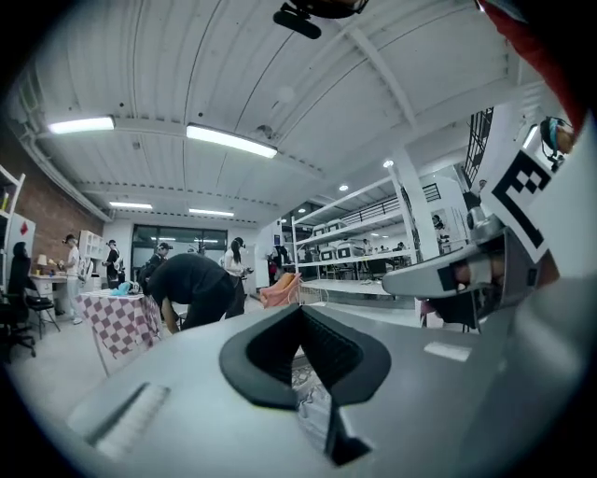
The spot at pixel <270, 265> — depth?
That's 5.400 m.

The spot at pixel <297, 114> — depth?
That's 1.525 m.

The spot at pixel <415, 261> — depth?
That's 1.137 m.

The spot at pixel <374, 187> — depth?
That's 1.553 m.

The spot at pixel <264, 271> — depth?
That's 5.115 m.

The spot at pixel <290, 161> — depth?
That's 2.362 m.

